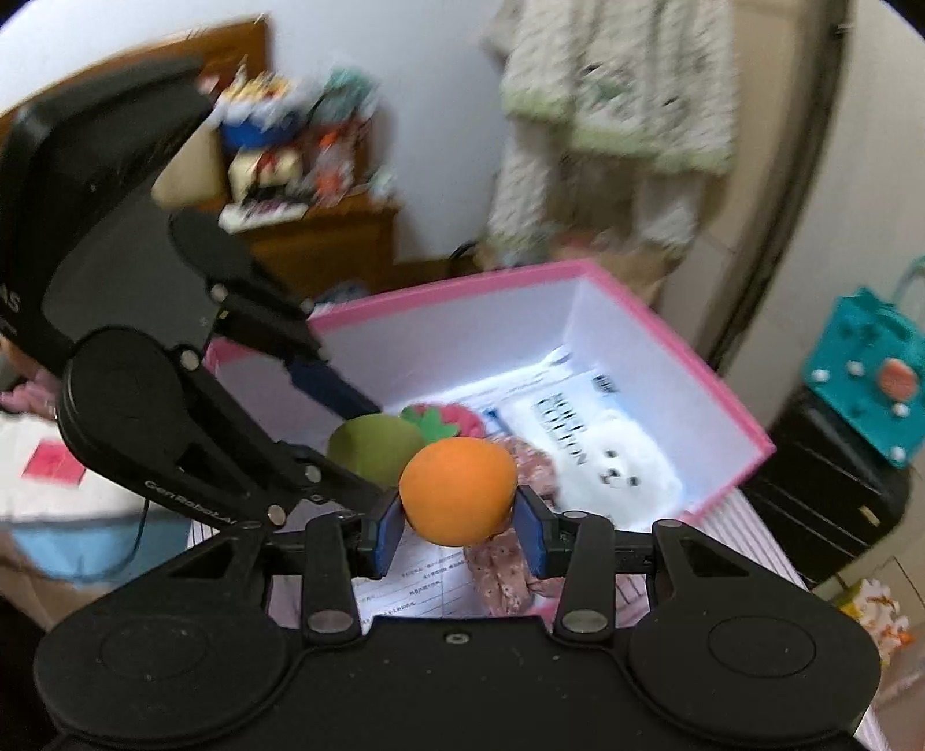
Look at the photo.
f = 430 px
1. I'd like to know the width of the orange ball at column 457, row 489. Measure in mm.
roughly 37 millimetres
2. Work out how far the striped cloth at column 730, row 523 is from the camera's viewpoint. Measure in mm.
I'd say 294 millimetres.
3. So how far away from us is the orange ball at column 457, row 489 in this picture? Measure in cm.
Estimated at 12.9 centimetres.
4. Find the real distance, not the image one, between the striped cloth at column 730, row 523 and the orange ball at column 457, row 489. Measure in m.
I get 0.291 metres.
